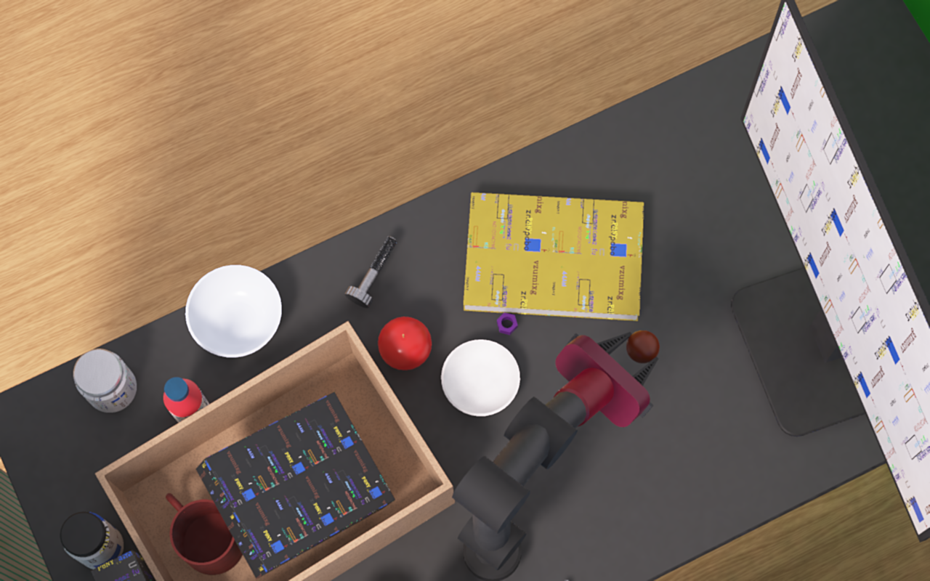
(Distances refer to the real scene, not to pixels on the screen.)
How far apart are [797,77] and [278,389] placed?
80.8cm

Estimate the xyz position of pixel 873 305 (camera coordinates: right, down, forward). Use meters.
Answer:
(0.481, 0.018, 2.065)

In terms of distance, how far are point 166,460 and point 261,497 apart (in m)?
0.20

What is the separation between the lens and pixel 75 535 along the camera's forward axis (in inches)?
88.02

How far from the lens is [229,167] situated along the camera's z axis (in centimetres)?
341.1

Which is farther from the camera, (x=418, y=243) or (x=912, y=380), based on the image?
(x=418, y=243)

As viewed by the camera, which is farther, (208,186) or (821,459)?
(208,186)

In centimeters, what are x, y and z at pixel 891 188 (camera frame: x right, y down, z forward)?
(60.3, -14.4, 247.7)

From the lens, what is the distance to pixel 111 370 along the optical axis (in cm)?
232.1

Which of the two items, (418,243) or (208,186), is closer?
(418,243)

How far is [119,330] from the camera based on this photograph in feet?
10.88

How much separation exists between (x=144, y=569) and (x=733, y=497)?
0.78m

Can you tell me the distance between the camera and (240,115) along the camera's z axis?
3442 mm

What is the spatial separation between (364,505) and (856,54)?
38.31 inches

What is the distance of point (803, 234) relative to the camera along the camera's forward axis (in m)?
2.26

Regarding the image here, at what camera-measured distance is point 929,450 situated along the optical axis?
6.684 feet

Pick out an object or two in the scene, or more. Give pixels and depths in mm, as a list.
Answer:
- bolt (370,276): 2424 mm
- bottle (183,398): 2260 mm

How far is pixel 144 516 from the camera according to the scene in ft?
7.73
